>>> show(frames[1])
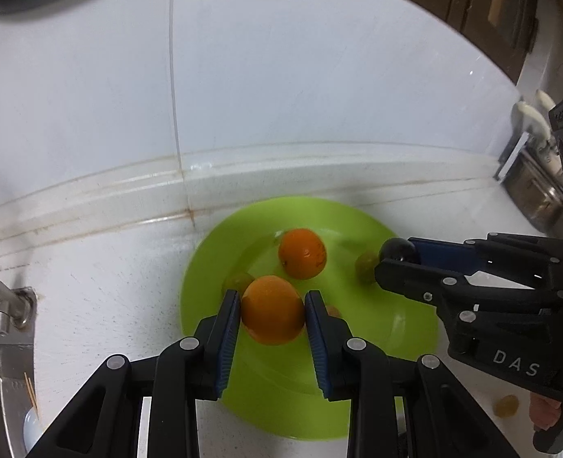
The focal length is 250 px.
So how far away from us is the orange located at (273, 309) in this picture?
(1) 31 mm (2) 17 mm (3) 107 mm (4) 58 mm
3
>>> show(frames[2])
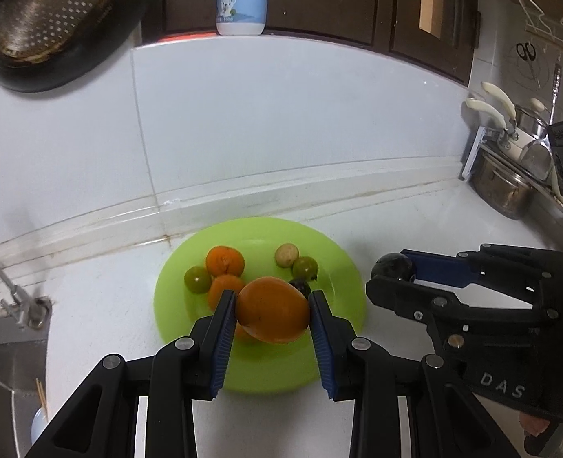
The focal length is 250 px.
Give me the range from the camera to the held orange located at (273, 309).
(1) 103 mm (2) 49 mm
1
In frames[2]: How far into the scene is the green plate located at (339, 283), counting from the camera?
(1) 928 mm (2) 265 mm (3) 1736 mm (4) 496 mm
2
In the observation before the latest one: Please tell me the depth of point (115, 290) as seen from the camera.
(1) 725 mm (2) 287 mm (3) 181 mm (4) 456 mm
3
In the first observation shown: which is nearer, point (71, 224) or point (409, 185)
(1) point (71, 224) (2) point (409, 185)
1
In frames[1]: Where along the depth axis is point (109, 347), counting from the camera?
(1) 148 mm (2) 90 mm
1
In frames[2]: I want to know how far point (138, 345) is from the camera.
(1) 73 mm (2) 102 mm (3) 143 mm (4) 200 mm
4
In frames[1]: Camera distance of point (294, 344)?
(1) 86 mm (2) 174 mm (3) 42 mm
2
